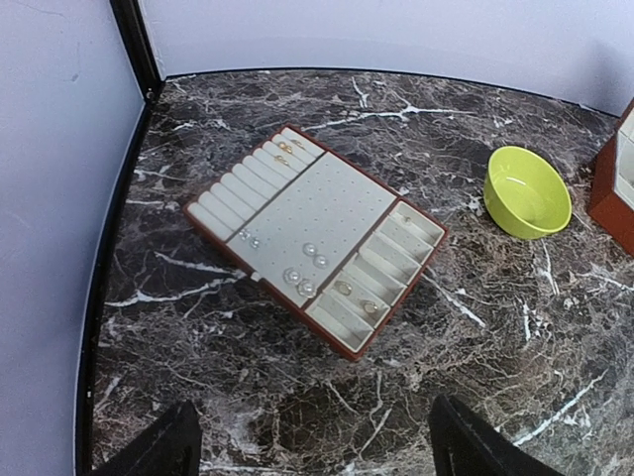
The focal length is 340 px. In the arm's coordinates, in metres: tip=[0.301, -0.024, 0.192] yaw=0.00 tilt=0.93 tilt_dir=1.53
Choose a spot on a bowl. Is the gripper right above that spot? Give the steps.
Bowl: pixel (527, 197)
Going straight down, the gripper lands at: (302, 416)
Error right in the picture ≈ 0.268 m
Error up in the picture ≈ 0.215 m
Picture right, in the arm's axes = (cos(yaw), sin(yaw)) = (cos(0.00), sin(0.00)) = (1.000, 0.000)
Picture up, in the arm's axes = (-sin(yaw), cos(yaw)) = (0.000, 1.000)
Move = error right × picture right + error up × picture up = 0.268 × (1.000, 0.000) + 0.215 × (0.000, 1.000) = (0.268, 0.215) m
Goal = tip + move = (0.301, -0.024) + (0.268, 0.215) = (0.569, 0.191) m
Length of the move = √(0.268² + 0.215²) = 0.344 m
Lined up (within 0.02 m)? 0.344 ≥ 0.02, so no
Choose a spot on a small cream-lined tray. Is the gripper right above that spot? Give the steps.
Small cream-lined tray: pixel (300, 217)
Going straight down, the gripper lands at: (302, 416)
Error right in the picture ≈ -0.003 m
Error up in the picture ≈ 0.173 m
Picture right, in the arm's axes = (cos(yaw), sin(yaw)) = (cos(0.00), sin(0.00)) = (1.000, 0.000)
Picture up, in the arm's axes = (-sin(yaw), cos(yaw)) = (0.000, 1.000)
Move = error right × picture right + error up × picture up = -0.003 × (1.000, 0.000) + 0.173 × (0.000, 1.000) = (-0.003, 0.173) m
Goal = tip + move = (0.301, -0.024) + (-0.003, 0.173) = (0.298, 0.149) m
Length of the move = √((-0.003)² + 0.173²) = 0.173 m
Lined up (within 0.02 m)? 0.173 ≥ 0.02, so no
